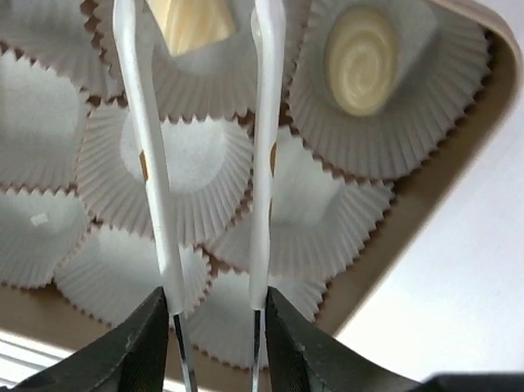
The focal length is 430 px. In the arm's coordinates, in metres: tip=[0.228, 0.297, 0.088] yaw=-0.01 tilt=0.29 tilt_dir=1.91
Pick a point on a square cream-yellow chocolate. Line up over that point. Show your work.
Square cream-yellow chocolate: pixel (187, 2)
Going straight down, the gripper lands at: (227, 228)
Error right in the picture ≈ -0.015 m
Error up in the picture ≈ 0.086 m
Picture right, in the arm's axes = (cos(yaw), sin(yaw)) = (cos(-0.01), sin(-0.01)) = (1.000, -0.010)
Picture up, in the arm's axes = (-sin(yaw), cos(yaw)) = (0.010, 1.000)
Move = error right × picture right + error up × picture up = -0.015 × (1.000, -0.010) + 0.086 × (0.010, 1.000) = (-0.014, 0.086) m
New position = tip + move = (0.228, 0.297) + (-0.014, 0.086) = (0.214, 0.383) m
Length of the move = √((-0.014)² + 0.086²) = 0.087 m
Lined up before the move (within 0.02 m)? 0.087 ≥ 0.02, so no
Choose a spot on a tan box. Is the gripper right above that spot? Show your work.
Tan box: pixel (40, 315)
Going straight down, the gripper lands at: (227, 228)
Error right in the picture ≈ -0.091 m
Error up in the picture ≈ -0.048 m
Picture right, in the arm's axes = (cos(yaw), sin(yaw)) = (cos(-0.01), sin(-0.01)) = (1.000, -0.010)
Picture up, in the arm's axes = (-sin(yaw), cos(yaw)) = (0.010, 1.000)
Move = error right × picture right + error up × picture up = -0.091 × (1.000, -0.010) + (-0.048) × (0.010, 1.000) = (-0.091, -0.047) m
New position = tip + move = (0.228, 0.297) + (-0.091, -0.047) = (0.137, 0.250) m
Length of the move = √((-0.091)² + (-0.047)²) = 0.102 m
Lined up (within 0.02 m)? 0.102 ≥ 0.02, so no
